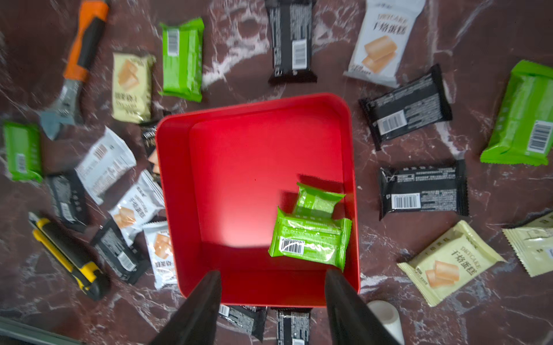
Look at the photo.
Query: Depth-wise, how much farther is the point at (x=123, y=92) than the storage box near (x=173, y=209)? [cm] Return JSON.
Result: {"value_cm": 3.2}
Query: Camera distance of the point at (x=199, y=306)? [cm] Return JSON.
Result: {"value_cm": 7.0}
Query: Could you work out the distance between the storage box near (x=173, y=209) and the point at (x=304, y=134)? [cm] Return JSON.
Result: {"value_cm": 16.3}
Query: Measure how far the point at (x=63, y=157) and the point at (x=484, y=88) are from each other. [cm] Return JSON.
Result: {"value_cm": 52.9}
Query: what is distance between the point at (x=199, y=306) and the point at (x=357, y=124)
[cm] Return JSON.
Result: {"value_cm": 21.1}
